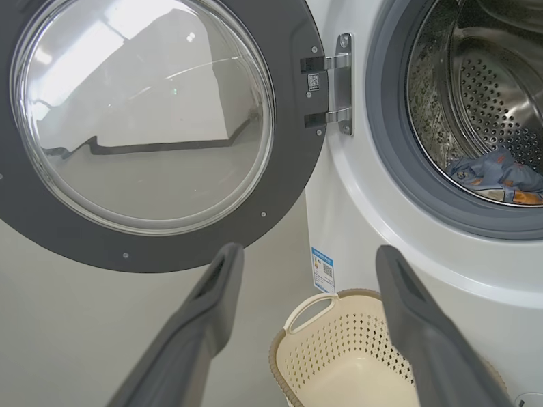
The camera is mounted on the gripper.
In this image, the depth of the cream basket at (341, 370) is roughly 21.9 in.
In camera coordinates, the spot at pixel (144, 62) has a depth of 14.0 in.
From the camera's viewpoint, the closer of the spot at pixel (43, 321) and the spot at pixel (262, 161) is the spot at pixel (262, 161).
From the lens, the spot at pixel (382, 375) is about 21.1 in away.
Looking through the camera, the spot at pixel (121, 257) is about 18.2 in away.
